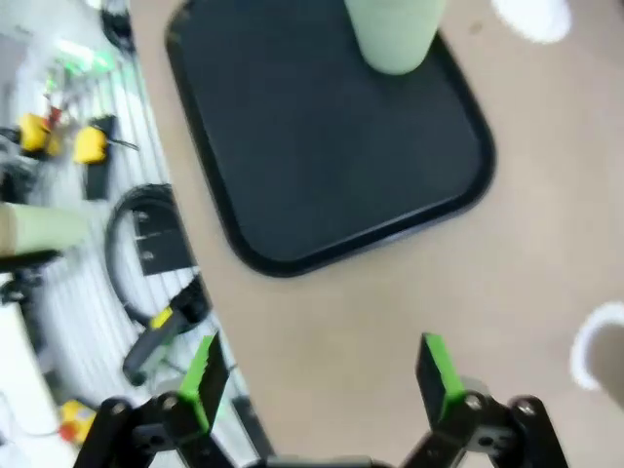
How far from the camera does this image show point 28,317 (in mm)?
569

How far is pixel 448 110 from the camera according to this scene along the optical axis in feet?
0.964

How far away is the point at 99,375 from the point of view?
568 millimetres

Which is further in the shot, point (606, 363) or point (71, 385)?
point (71, 385)

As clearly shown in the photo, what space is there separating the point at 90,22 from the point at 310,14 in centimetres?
45.6

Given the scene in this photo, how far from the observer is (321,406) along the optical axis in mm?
339

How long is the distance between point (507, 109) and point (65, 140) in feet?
2.361

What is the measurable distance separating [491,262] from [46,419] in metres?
0.852

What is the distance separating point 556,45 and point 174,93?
41.7 centimetres

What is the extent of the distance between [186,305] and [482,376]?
38.8 cm

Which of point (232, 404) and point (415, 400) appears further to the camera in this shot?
point (232, 404)

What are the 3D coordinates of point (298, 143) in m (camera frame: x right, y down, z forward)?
(-0.014, -0.096, 0.322)

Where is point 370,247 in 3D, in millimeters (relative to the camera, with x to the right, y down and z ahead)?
(51, 1, 310)

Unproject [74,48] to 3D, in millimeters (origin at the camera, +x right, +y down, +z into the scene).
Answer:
(-426, -354, 456)

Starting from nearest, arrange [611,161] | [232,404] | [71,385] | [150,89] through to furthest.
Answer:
[611,161], [150,89], [232,404], [71,385]

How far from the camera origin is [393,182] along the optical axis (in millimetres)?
309

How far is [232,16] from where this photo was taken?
32.5 cm

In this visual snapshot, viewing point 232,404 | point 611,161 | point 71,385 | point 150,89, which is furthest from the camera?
point 71,385

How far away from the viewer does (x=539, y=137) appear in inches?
11.07

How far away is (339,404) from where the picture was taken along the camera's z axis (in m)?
0.335

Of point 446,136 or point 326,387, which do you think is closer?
point 446,136

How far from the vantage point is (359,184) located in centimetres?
31.5

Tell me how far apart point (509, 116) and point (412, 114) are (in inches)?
3.80
